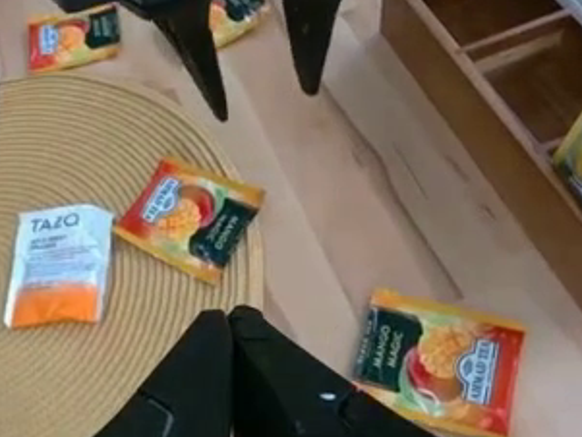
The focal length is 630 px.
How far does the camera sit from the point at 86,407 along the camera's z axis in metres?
0.33

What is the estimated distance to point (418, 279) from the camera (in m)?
0.36

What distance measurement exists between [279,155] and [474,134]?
0.375 feet

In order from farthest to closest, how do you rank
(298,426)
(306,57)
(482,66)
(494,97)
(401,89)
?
(401,89)
(482,66)
(494,97)
(306,57)
(298,426)

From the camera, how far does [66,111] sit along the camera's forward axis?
441mm

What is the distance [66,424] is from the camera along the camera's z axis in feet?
1.06

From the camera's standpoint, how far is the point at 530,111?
1.327 ft

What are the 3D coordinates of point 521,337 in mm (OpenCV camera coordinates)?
(112, 59, 335)

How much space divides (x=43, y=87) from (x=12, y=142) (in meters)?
0.05

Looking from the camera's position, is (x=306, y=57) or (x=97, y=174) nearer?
(x=306, y=57)

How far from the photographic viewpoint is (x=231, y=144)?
0.42 meters

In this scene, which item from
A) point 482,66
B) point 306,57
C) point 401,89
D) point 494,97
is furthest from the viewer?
point 401,89

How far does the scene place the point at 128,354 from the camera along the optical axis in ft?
1.12

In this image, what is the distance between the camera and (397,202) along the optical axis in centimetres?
38.6

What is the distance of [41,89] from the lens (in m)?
0.46

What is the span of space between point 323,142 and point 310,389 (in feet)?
1.13

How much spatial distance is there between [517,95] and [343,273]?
0.16 metres

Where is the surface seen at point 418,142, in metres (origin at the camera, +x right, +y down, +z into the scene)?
(0.076, -0.047, 0.408)

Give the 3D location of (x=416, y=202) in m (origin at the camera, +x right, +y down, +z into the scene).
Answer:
(0.071, -0.009, 0.385)

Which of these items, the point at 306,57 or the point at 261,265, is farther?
the point at 261,265

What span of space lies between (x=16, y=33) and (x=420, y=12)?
0.32 meters

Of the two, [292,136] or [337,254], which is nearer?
[337,254]

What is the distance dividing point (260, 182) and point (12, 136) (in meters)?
0.19
